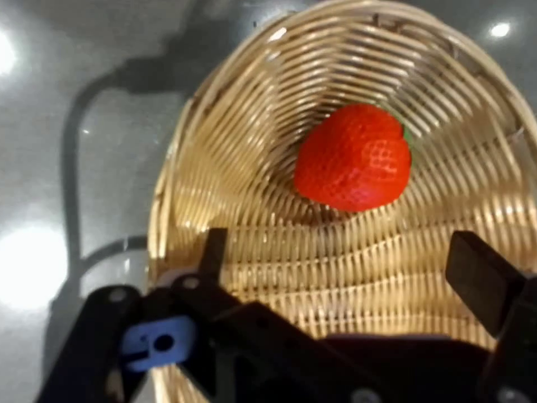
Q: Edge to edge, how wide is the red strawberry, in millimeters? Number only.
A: 45
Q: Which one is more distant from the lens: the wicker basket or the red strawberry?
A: wicker basket
